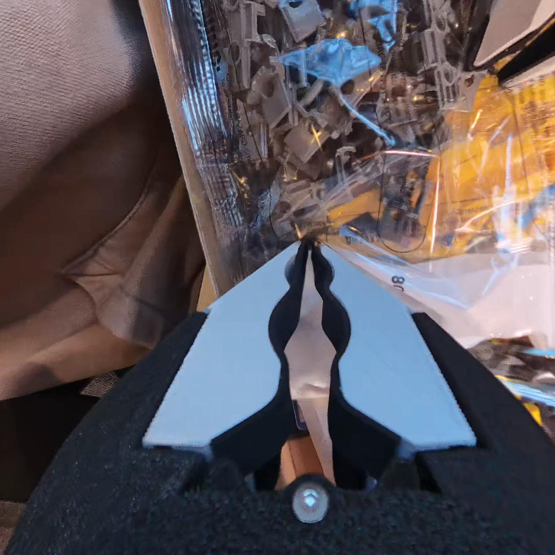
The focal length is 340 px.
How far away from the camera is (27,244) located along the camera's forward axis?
160mm

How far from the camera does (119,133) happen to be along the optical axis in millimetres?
150

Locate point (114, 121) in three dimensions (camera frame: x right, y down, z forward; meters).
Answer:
(-0.063, -0.062, 0.145)

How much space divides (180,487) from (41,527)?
2.0 cm

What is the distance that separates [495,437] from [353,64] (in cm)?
12.1

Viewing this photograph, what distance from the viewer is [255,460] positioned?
0.073 meters

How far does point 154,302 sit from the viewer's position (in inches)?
7.62

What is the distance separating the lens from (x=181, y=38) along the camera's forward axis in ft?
0.404

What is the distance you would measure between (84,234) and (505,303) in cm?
18.8

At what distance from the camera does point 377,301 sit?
9.7 cm

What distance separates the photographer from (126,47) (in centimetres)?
13.2

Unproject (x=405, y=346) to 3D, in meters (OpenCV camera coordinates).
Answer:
(0.032, 0.017, 0.081)

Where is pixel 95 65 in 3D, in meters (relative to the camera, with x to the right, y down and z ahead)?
(-0.060, -0.071, 0.124)

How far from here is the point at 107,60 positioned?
0.417 ft

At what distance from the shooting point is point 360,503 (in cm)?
5.0
